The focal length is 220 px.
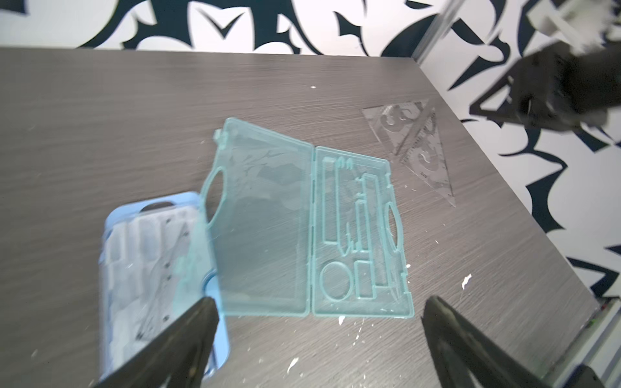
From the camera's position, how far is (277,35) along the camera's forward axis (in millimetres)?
503

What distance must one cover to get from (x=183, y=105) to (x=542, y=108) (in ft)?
1.596

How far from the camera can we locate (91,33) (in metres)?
0.378

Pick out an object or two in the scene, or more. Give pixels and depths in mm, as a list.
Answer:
- ruler set case (303, 228): 332 mm
- pale blue tray (151, 269): 235 mm

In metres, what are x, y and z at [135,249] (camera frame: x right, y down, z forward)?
(-0.196, 0.063, 0.238)

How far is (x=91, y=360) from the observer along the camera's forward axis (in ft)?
0.686

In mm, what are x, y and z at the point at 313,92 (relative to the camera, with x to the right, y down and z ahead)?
(1, -202, 489)

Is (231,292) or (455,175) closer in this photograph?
(231,292)

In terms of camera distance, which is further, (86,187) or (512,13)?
(512,13)

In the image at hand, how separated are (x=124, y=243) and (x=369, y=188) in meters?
0.359

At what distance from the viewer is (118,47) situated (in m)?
0.403

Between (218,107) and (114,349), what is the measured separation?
0.338 metres

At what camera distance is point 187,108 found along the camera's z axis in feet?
1.228

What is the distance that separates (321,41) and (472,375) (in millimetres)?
637

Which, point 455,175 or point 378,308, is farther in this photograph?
point 455,175

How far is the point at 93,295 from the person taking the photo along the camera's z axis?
0.756ft

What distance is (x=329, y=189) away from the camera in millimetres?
378

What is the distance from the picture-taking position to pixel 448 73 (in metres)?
0.659
